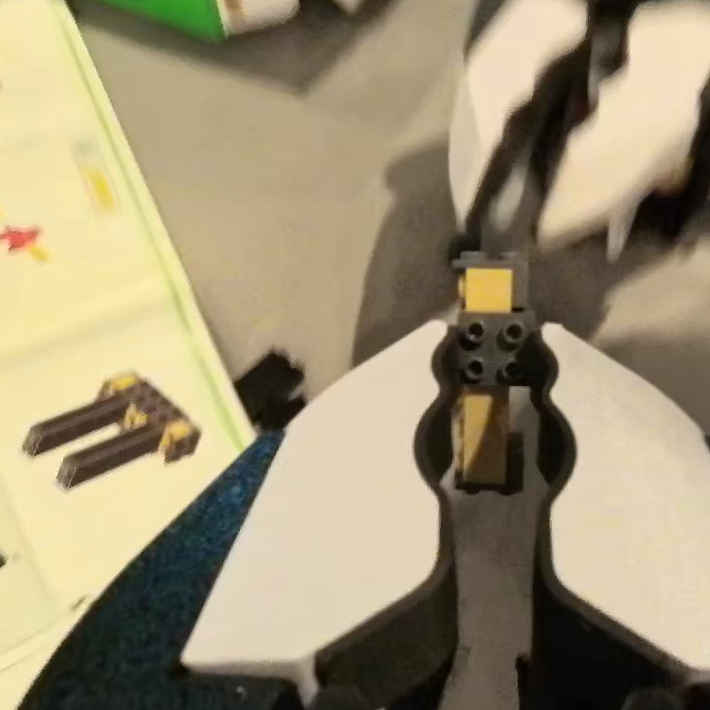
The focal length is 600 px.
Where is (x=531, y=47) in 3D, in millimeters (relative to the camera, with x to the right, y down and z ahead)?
(55, -93, 179)

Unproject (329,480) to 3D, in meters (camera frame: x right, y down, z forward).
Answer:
(-0.002, 0.018, 0.089)

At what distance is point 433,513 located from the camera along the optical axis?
0.079 meters

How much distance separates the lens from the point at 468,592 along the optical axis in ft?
0.662

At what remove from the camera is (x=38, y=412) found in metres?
0.228

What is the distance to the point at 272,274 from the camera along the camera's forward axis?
271 mm

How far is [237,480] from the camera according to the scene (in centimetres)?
9.1

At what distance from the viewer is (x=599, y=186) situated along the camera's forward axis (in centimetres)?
14.7

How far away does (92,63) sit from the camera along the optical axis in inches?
13.08

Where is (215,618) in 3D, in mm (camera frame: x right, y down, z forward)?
(-14, 30, 72)

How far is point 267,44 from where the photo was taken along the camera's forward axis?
0.340 meters

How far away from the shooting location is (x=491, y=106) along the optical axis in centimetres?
16.8
